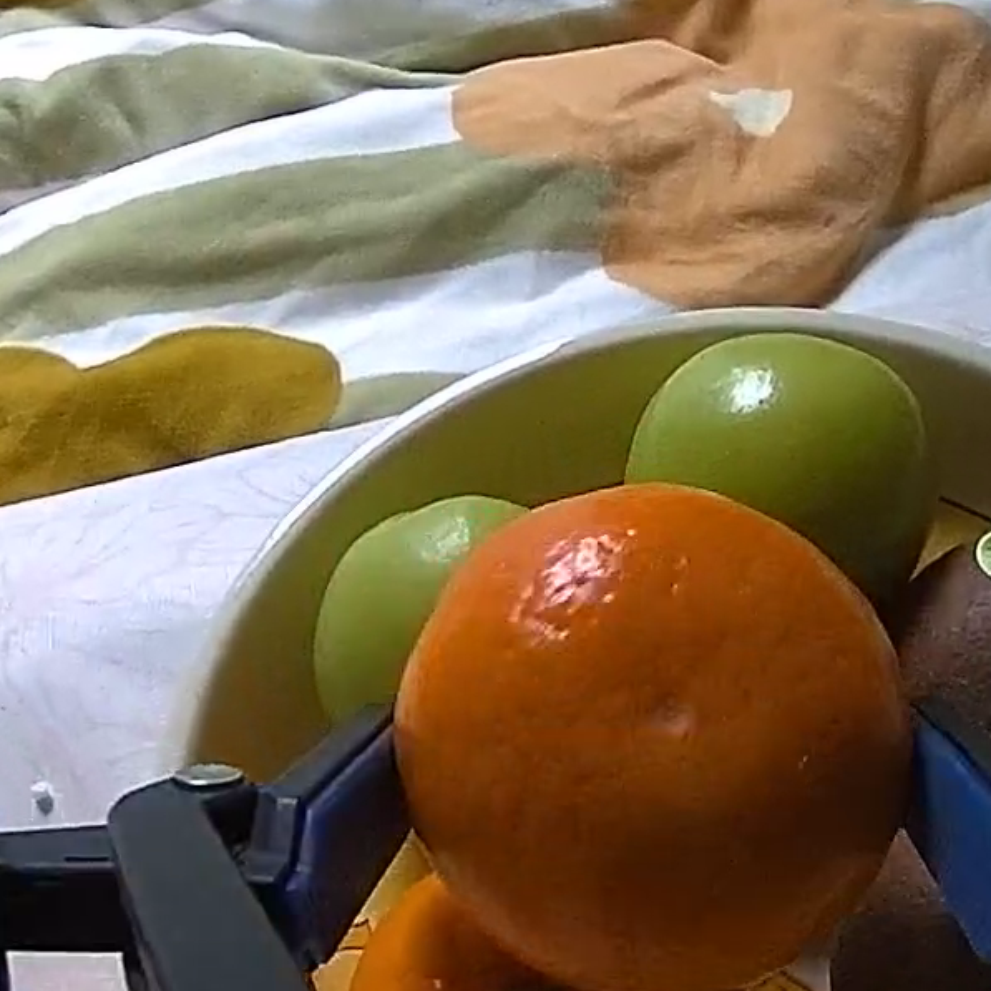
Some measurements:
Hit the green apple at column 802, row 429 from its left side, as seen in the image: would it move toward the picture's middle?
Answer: no
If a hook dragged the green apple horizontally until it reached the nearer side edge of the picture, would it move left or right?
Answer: right
